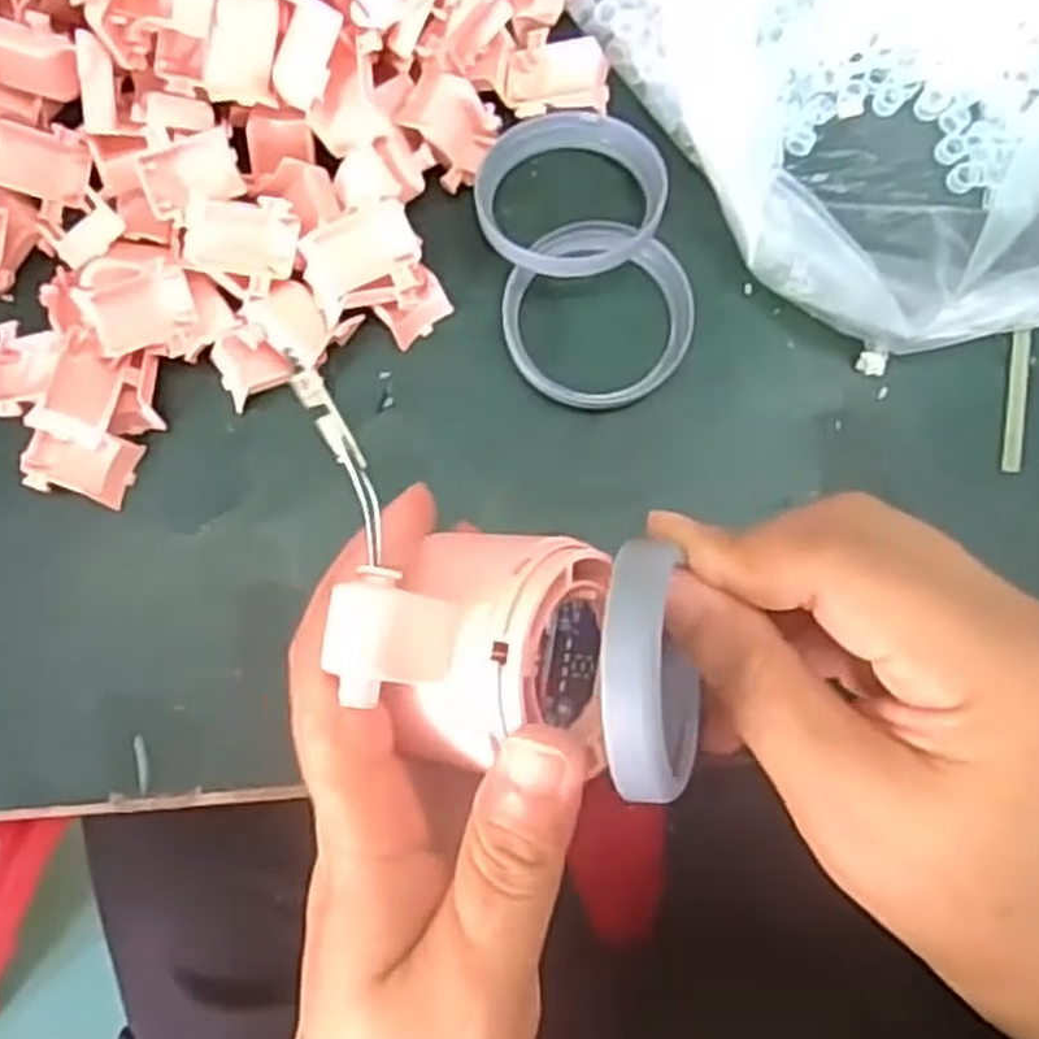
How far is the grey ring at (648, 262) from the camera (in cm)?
31.5
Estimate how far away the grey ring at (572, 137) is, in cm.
31.4
